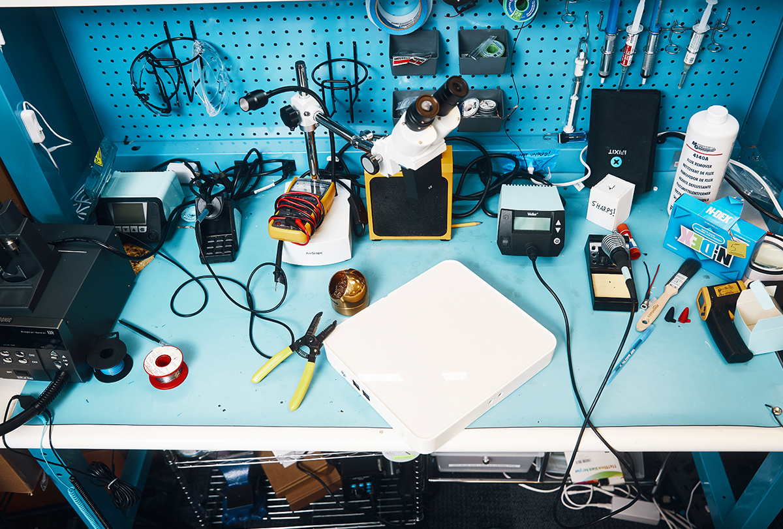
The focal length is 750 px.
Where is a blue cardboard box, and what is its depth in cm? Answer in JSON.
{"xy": [713, 235], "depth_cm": 131.1}
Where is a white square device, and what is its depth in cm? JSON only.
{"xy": [438, 353], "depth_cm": 120.4}
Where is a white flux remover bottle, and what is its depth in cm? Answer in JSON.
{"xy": [705, 155], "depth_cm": 132.7}
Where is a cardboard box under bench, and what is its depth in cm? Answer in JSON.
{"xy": [301, 481], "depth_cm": 165.3}
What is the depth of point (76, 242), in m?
1.317
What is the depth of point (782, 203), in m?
1.390
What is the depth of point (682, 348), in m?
1.246
